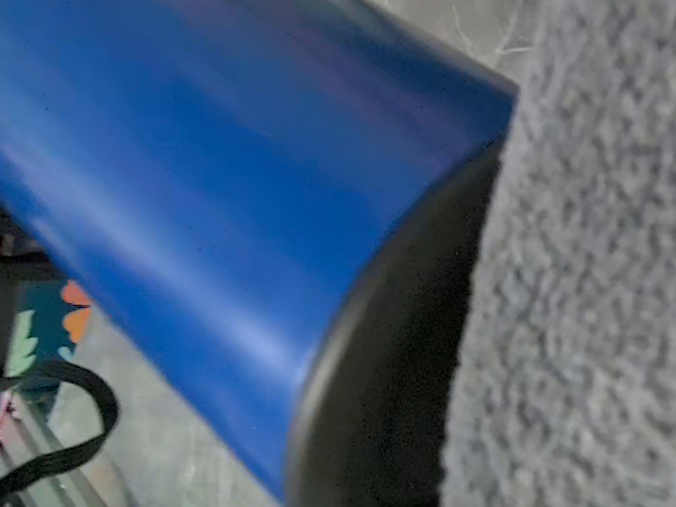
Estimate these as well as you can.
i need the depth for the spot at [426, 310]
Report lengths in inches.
Approx. 3.0 inches.

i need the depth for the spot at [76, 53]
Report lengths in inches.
Approx. 4.5 inches.

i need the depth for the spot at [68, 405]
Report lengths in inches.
Approx. 26.4 inches.

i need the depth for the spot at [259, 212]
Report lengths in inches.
Approx. 3.4 inches.

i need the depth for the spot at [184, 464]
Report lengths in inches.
Approx. 19.8 inches.

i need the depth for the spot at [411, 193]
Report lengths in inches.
Approx. 2.9 inches.

